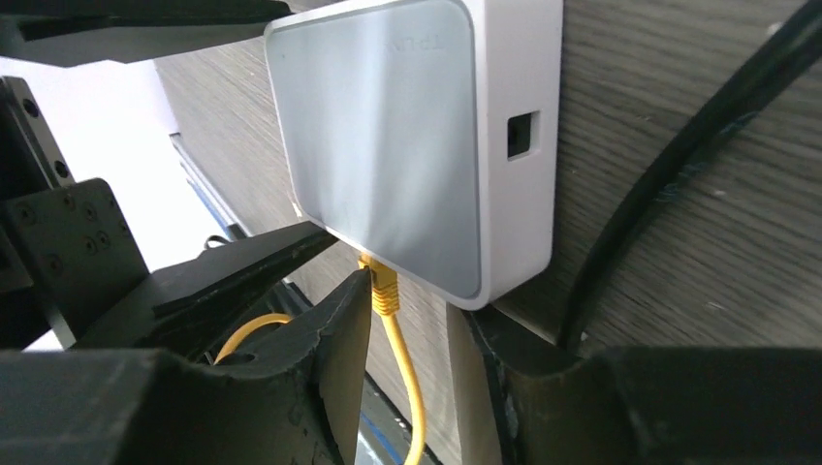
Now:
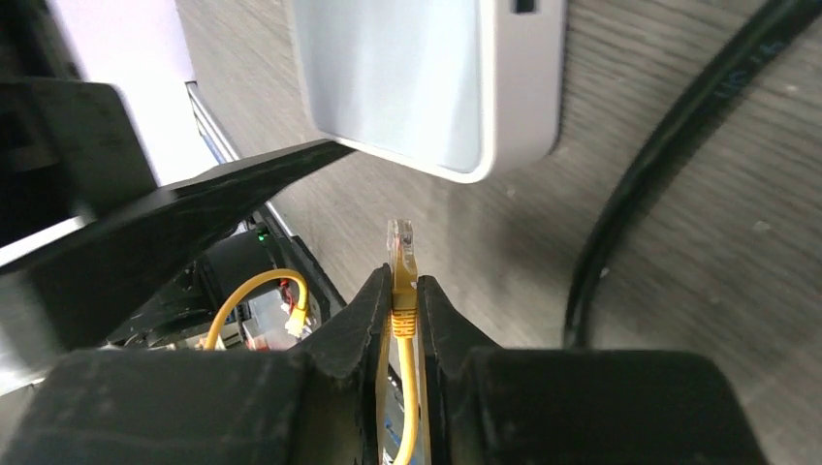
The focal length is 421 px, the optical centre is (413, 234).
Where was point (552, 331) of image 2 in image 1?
hidden
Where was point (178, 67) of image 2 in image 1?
[162, 122]
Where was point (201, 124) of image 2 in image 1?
[188, 173]
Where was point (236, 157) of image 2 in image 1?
[225, 207]
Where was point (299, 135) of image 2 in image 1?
[285, 192]
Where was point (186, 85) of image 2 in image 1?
[171, 137]
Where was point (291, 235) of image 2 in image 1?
[287, 282]
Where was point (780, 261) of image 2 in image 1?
[735, 336]
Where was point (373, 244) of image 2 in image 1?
hidden
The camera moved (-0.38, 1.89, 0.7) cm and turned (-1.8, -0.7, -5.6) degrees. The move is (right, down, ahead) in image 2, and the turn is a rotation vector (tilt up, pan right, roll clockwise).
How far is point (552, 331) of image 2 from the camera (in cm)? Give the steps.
Same point in image 1: hidden, so can't triangulate
Depth by eye: about 13.1 cm
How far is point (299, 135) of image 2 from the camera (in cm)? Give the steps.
Same point in image 1: (285, 192)
Lens distortion: small
Without the rotation = (285, 192) rotated by (1.8, 0.7, 5.6) degrees = (295, 167)
Disparity in y = 167 - 135 = 32 px
Pixels from centre = 167 - 234 = -67 px
Depth = (focal length * move down - pixels from centre * move ahead) / disparity = (421 * 1.89 - (-67) * 0.7) / 32 = (795.69 - (-46.9)) / 32 = 842.59 / 32 = 26.3 cm
